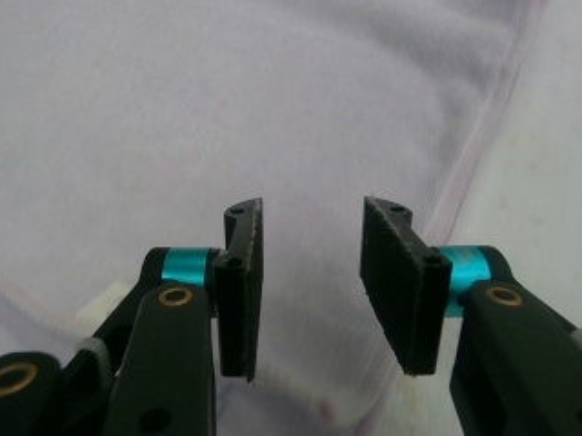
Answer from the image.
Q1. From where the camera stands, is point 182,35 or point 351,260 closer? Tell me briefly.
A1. Point 351,260, I think.

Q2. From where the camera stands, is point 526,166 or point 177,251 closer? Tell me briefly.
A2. Point 177,251, I think.

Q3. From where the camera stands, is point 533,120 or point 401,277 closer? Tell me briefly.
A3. Point 401,277, I think.

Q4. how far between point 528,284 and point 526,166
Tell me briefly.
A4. That's roughly 4.9 cm.

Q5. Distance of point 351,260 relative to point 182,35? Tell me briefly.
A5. roughly 15.8 cm

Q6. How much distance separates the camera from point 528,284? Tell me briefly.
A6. Around 12.9 cm.

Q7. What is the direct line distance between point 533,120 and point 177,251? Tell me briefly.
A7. Around 15.4 cm, point to point.

